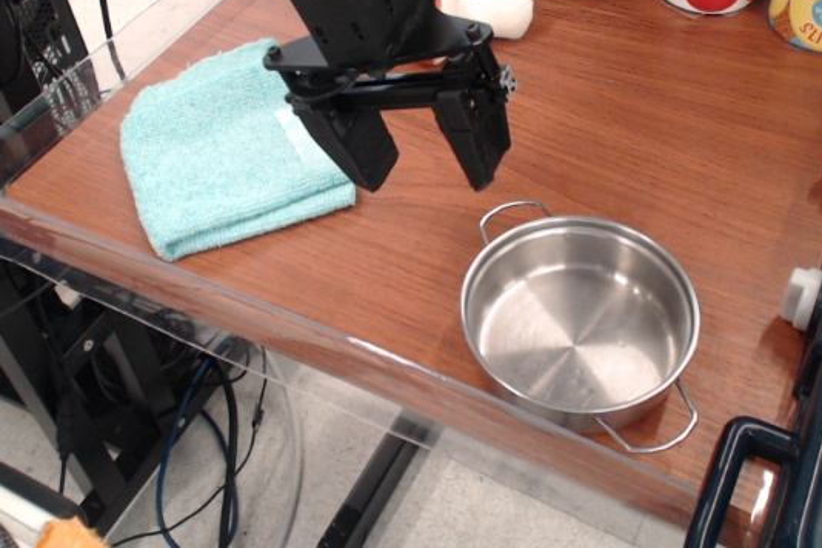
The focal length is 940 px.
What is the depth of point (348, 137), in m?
0.38
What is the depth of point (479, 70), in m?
0.34
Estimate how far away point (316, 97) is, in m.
0.37
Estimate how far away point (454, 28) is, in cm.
33.3
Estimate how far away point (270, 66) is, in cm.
36.8
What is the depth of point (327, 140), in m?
0.38
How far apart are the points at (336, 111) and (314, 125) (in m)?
0.01
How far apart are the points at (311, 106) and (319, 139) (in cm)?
1.7
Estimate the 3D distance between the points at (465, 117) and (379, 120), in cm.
7.0
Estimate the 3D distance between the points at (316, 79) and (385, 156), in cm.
5.0
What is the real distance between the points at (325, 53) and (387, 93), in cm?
2.9
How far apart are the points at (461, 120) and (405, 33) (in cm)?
3.9
